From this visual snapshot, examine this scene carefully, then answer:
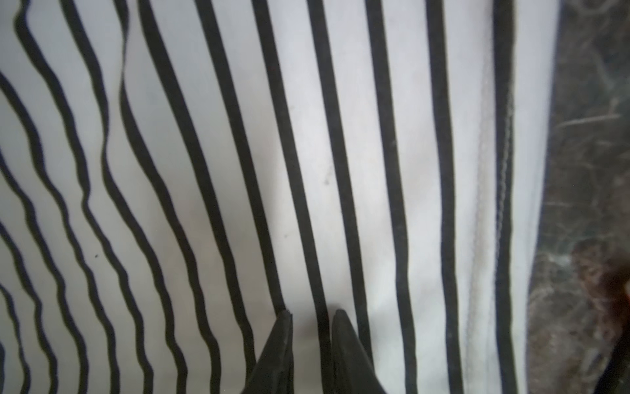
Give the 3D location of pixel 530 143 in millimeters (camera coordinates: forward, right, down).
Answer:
(77, 76, -18)

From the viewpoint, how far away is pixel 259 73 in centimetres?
7.7

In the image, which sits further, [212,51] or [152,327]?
[152,327]

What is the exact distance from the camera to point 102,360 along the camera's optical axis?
0.378 feet

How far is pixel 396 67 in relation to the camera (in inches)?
2.88

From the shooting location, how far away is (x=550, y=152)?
0.253 ft

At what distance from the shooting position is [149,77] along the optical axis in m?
0.08

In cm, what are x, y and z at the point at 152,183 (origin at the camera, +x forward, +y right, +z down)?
(9.0, -6.5, -0.5)

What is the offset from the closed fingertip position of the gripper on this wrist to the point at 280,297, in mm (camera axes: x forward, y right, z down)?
(2, -13, -10)

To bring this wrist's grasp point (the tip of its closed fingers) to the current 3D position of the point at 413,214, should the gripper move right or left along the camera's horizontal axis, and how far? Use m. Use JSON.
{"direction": "right", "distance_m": 0.040}

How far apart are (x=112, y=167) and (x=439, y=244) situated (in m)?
0.14

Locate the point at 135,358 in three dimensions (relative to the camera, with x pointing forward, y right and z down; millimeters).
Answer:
(113, -91, 77)

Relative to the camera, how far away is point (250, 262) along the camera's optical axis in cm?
9.4

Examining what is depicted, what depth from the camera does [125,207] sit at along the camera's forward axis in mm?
93

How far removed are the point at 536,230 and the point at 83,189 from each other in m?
0.18

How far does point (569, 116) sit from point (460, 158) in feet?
0.12

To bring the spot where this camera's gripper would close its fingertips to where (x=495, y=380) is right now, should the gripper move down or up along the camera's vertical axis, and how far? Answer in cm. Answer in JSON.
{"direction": "down", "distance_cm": 2.7}

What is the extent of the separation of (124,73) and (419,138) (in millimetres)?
110

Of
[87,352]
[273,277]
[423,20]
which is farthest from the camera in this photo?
[87,352]

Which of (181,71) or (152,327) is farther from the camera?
(152,327)

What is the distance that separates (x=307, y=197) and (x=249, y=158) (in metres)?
0.03

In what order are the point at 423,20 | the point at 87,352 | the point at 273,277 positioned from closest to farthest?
the point at 423,20
the point at 273,277
the point at 87,352

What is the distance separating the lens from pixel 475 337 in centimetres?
9.6

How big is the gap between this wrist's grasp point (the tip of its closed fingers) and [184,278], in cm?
5.9

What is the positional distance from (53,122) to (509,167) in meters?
0.17

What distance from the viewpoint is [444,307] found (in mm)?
94

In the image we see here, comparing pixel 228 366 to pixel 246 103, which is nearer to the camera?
pixel 246 103
